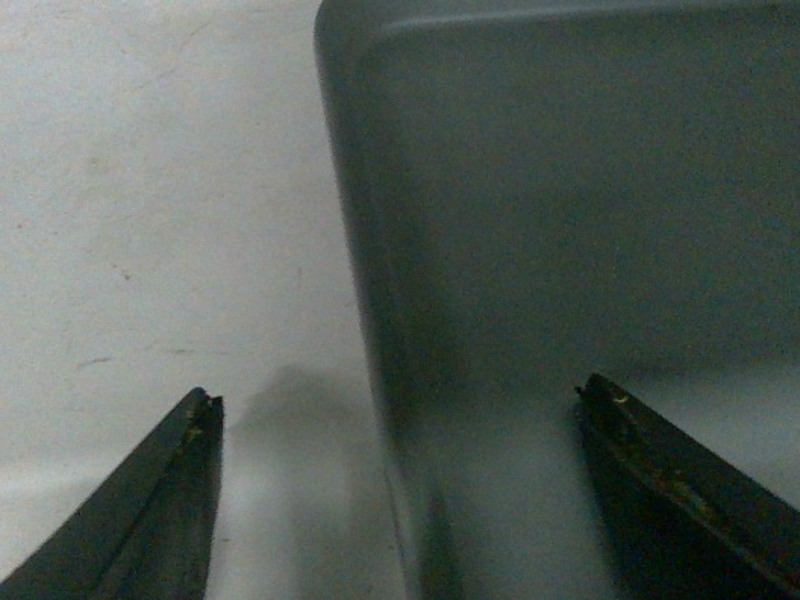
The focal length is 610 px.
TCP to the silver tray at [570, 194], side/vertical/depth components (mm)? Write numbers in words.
right by forty-three millimetres / up by fifteen millimetres / forward by fifty millimetres
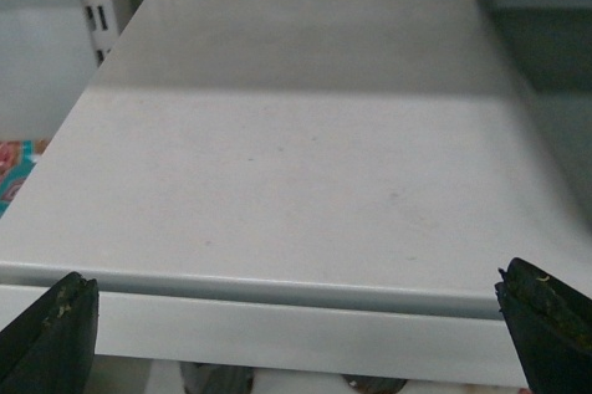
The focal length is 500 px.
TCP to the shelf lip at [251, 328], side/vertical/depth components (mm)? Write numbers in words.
left by seven millimetres / down by eighty-five millimetres / forward by sixty-four millimetres
